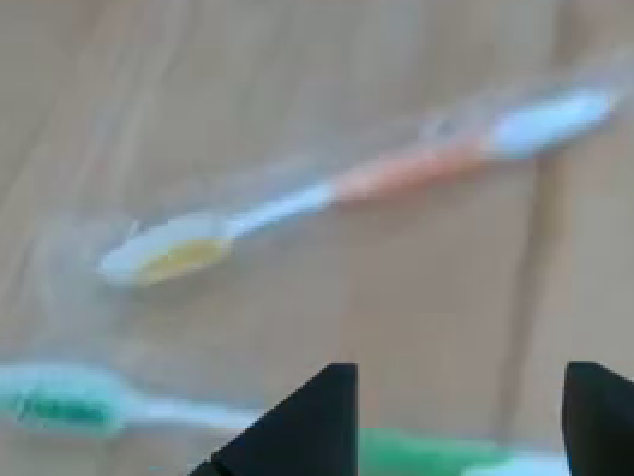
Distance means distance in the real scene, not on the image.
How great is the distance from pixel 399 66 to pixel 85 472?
14.9cm

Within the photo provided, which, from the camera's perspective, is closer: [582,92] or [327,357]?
[327,357]

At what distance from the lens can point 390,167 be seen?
0.23 m

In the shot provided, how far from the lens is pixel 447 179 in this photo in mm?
232

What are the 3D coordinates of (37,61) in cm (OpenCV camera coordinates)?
(-7.5, -4.8, 21.9)

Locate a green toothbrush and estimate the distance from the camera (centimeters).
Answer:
[423,460], 19.6 centimeters

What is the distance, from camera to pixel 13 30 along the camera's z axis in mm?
221

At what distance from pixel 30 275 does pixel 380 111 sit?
110 mm

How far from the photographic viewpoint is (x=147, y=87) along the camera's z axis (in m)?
0.22

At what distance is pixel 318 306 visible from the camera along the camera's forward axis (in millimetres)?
207

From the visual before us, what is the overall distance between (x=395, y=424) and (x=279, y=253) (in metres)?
0.05

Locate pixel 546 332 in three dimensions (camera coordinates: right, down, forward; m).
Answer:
(0.066, 0.027, 0.219)

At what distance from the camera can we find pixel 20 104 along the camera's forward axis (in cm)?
21.2

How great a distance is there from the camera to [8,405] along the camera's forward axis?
0.18m

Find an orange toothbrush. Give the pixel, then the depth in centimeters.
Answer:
(359,183), 22.2 centimeters

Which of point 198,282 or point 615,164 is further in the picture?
point 615,164

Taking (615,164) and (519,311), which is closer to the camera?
(519,311)

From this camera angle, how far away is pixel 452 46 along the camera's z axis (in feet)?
0.84

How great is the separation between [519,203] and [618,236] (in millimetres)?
35
